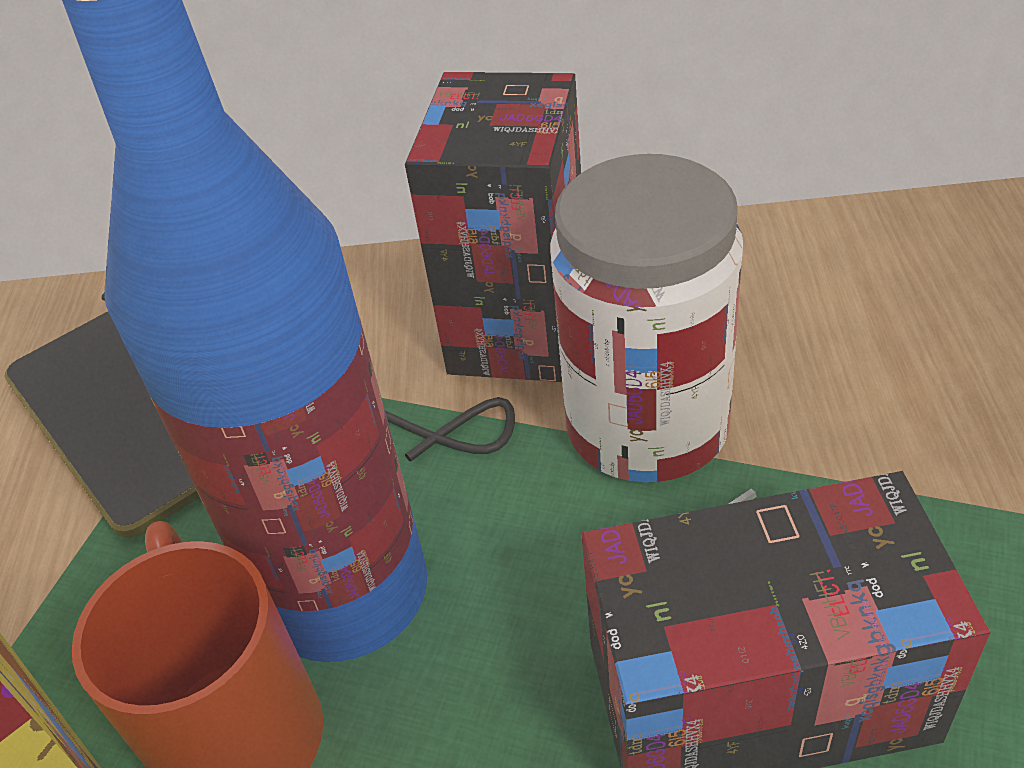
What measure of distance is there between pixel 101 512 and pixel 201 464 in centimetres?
17.6

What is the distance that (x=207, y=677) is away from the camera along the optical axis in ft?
1.481

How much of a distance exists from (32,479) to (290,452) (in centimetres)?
25.0

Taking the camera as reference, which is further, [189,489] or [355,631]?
[189,489]

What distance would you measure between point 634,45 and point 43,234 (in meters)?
1.146

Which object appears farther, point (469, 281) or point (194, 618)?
point (469, 281)

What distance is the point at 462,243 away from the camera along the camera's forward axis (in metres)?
0.499

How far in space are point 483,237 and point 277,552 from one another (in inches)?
6.96

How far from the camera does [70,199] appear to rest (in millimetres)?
1924

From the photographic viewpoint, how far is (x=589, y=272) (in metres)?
0.422

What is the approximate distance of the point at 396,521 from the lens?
1.399ft

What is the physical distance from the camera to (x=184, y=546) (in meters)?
0.396

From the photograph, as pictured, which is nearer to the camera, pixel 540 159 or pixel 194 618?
pixel 194 618

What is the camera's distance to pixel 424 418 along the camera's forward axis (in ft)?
1.794

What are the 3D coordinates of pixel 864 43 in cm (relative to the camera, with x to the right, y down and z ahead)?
(66.2, -63.9, 202.7)

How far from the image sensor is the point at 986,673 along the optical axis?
1.391 ft

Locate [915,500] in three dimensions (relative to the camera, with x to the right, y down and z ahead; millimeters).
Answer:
(144, 42, 386)
